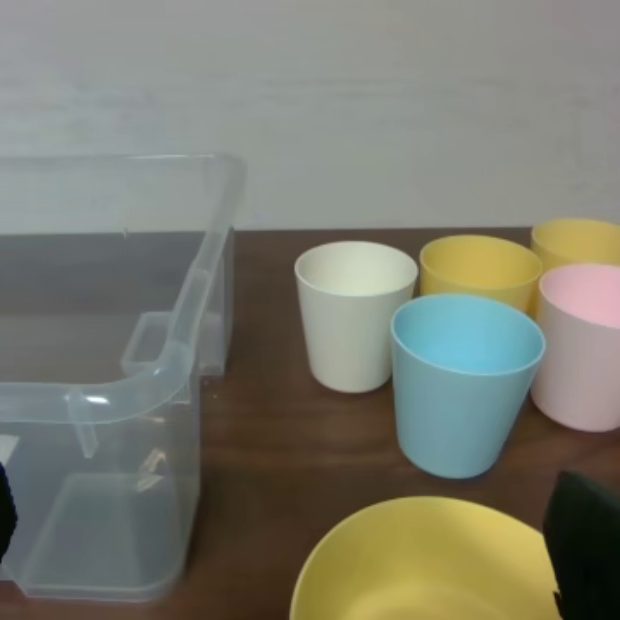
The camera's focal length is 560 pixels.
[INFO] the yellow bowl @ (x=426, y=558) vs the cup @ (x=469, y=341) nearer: yellow bowl
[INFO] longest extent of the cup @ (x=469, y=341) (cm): 9.9
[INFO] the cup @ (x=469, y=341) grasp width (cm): 6.4
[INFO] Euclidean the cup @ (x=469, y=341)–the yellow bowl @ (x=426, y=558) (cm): 12.6
